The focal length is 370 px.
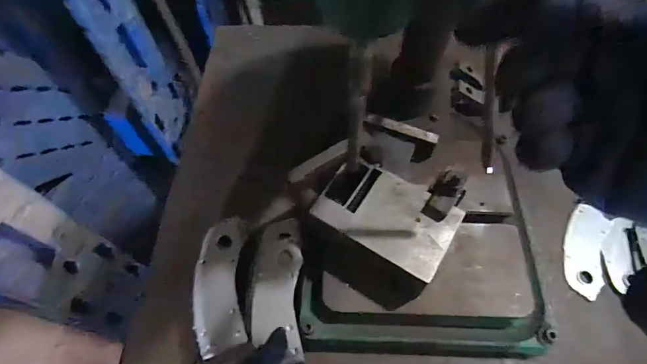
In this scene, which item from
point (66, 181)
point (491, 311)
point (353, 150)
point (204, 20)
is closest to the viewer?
point (353, 150)

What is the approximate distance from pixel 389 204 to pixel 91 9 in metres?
0.608

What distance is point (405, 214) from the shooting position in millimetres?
511

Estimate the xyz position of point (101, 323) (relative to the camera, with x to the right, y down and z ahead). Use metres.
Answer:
(-0.445, 0.284, 0.764)

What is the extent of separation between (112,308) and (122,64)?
49.4cm

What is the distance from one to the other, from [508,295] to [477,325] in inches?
2.45

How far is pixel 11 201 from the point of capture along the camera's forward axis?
0.528 metres

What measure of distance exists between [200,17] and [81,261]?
735 mm

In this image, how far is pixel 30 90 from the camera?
0.667 meters

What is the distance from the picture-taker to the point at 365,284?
559 mm

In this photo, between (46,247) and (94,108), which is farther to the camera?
(94,108)

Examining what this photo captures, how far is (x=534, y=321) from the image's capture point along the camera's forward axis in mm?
521

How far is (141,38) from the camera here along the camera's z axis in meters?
0.784

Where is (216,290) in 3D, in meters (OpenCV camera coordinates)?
(-0.148, 0.152, 0.525)

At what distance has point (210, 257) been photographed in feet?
1.772

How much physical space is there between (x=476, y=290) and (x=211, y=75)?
2.251ft

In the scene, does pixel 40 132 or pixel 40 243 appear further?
pixel 40 132

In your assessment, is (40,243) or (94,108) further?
(94,108)

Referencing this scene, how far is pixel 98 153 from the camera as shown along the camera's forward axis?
0.860m

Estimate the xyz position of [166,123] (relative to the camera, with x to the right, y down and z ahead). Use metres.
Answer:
(-0.386, -0.145, 0.925)

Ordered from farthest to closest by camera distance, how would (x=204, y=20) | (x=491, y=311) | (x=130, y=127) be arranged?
(x=204, y=20) > (x=130, y=127) > (x=491, y=311)

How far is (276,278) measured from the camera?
541mm

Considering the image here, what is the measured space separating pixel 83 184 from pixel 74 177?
0.096 feet
